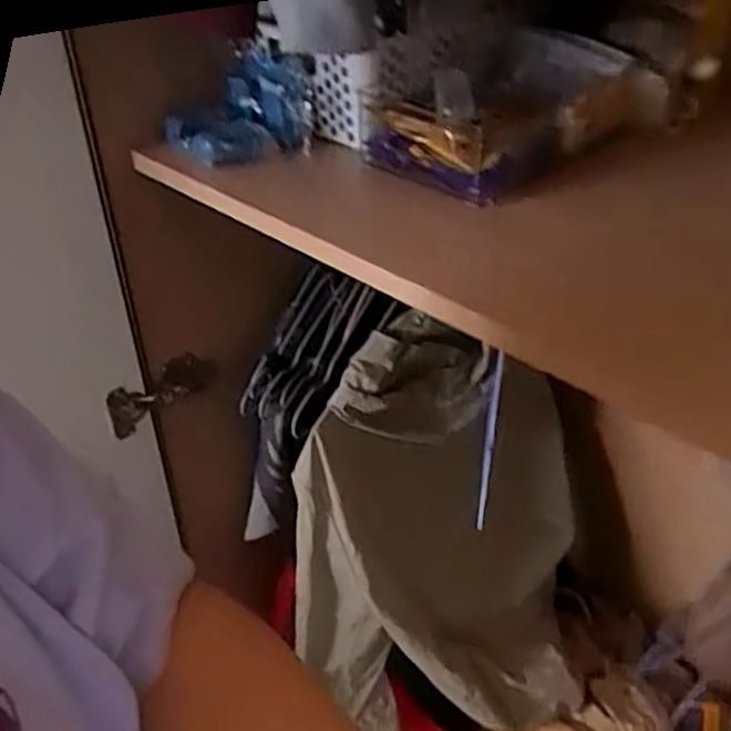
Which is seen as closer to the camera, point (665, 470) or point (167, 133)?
point (167, 133)

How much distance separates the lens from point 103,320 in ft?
2.45

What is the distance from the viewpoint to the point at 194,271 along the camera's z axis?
0.78 m

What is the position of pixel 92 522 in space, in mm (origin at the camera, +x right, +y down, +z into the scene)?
(-106, 61, 291)

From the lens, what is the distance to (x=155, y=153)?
0.66 m

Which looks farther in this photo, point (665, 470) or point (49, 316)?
point (665, 470)

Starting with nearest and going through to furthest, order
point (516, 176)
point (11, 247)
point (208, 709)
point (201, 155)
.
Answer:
point (208, 709)
point (516, 176)
point (201, 155)
point (11, 247)

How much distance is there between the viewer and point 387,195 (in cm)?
61.0

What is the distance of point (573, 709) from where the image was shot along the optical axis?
1.04m

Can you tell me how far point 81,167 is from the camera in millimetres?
660

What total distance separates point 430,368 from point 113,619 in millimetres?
596

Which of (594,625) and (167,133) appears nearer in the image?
(167,133)

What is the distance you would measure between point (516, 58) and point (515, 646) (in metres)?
0.71

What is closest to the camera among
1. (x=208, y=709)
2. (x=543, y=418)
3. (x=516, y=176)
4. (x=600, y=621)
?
(x=208, y=709)

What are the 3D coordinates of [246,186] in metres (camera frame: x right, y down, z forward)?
(-0.094, -0.142, 0.595)

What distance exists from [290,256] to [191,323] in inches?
5.17

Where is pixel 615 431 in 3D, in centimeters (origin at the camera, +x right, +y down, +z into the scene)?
(34.0, 9.0, 102.2)

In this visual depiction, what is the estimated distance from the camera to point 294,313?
0.87 metres

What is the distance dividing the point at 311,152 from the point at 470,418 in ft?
1.28

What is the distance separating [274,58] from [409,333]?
0.33 meters

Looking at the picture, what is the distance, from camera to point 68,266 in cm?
72.3

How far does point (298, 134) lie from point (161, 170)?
119 mm

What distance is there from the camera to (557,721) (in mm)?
1064
